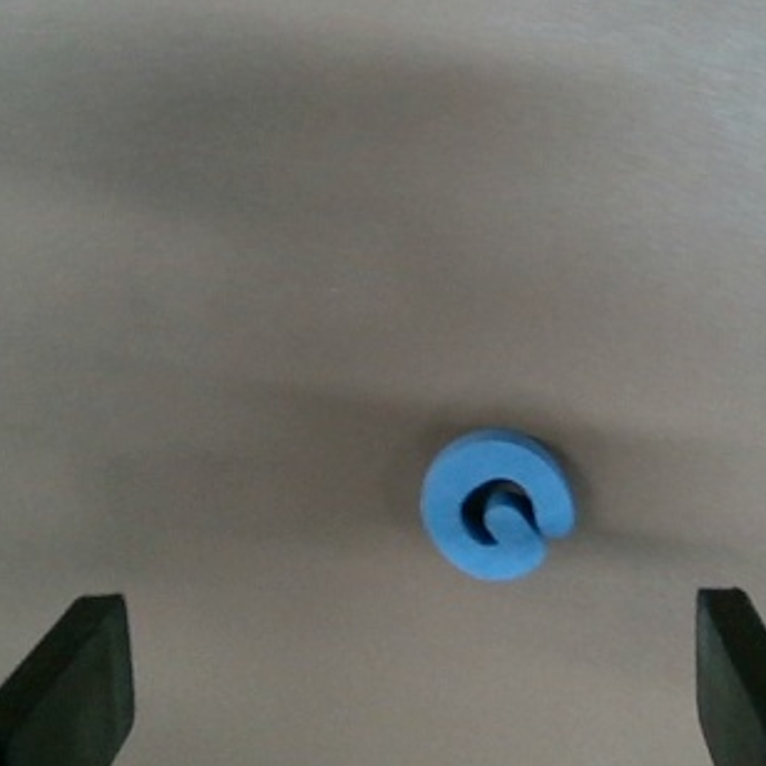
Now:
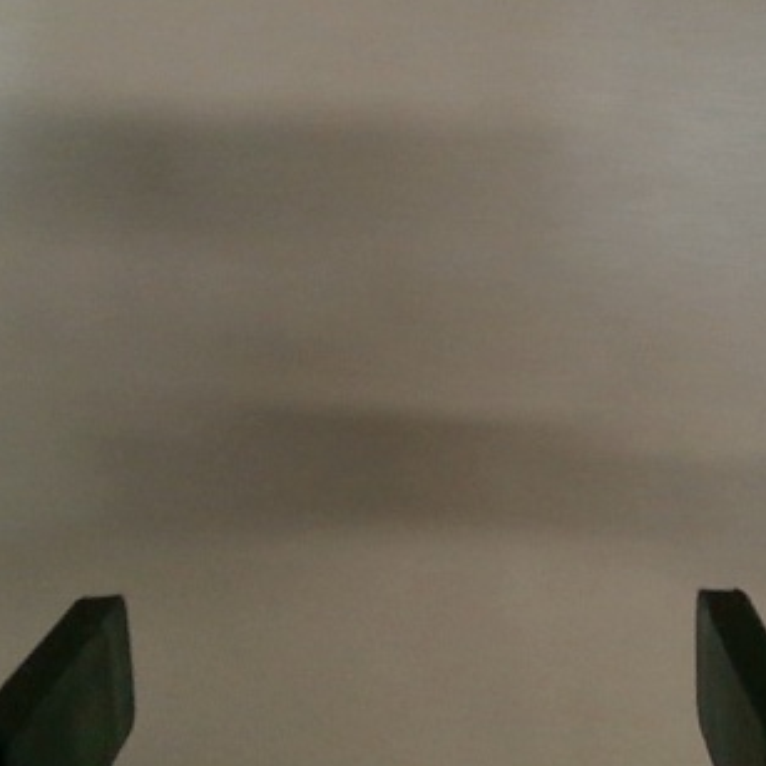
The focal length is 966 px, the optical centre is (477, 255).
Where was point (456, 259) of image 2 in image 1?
out of view
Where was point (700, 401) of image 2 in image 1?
[243, 49]
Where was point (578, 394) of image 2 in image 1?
[99, 25]
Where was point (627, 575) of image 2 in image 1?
[148, 259]
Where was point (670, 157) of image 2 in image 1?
out of view
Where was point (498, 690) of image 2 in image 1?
out of view
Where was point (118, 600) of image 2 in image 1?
on the gripper
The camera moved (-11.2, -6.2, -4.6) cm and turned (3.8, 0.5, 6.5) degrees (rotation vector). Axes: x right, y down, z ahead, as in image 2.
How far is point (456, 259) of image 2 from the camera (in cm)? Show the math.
Same point in image 1: out of view, so can't triangulate
Estimated depth ≈ 24.9 cm
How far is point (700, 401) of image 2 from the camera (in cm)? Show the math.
Same point in image 1: (243, 49)
Lens distortion: small
With the camera's turn undone = (243, 49) rotated by (-3.8, -0.5, -6.5) degrees = (219, 143)
Parallax in x = 219 − 700 = -481 px
Pixels from centre = 219 − 477 = -258 px
Depth = (focal length × move right − pixels from centre × move ahead) ÷ parallax = (966 × (-11.2) − (-258) × (-4.6)) ÷ (-481) = (-10819.2 − 1186.8) ÷ (-481) = -12006 ÷ (-481) = 25.0 cm
